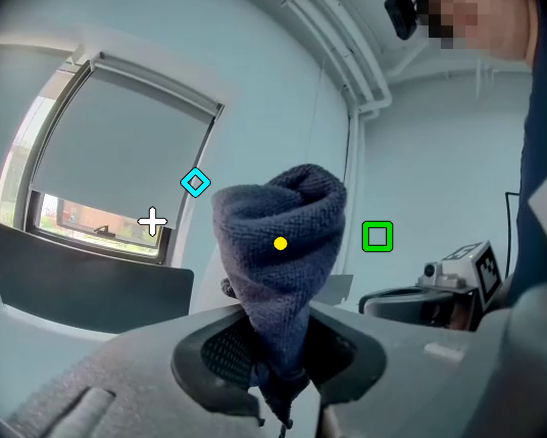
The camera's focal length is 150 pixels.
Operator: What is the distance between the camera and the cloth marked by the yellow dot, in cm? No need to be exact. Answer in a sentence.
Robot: The range from the camera to the cloth marked by the yellow dot is 5cm.
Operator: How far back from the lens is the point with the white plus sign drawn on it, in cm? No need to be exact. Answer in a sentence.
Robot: The depth at the point with the white plus sign drawn on it is 55cm.
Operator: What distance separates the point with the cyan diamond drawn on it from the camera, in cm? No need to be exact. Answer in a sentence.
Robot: From where the picture was taken, the point with the cyan diamond drawn on it is about 61cm away.
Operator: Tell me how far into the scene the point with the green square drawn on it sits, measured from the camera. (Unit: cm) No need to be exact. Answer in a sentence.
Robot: The point with the green square drawn on it appears at a camera distance of 111cm.
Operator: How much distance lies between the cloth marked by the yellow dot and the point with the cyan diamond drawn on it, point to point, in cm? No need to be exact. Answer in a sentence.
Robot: Measured in 3D, the distance from the cloth marked by the yellow dot to the point with the cyan diamond drawn on it is 67cm.
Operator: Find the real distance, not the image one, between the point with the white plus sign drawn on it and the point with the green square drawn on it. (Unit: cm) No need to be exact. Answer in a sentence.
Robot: A straight line from the point with the white plus sign drawn on it to the point with the green square drawn on it would be 147cm long.
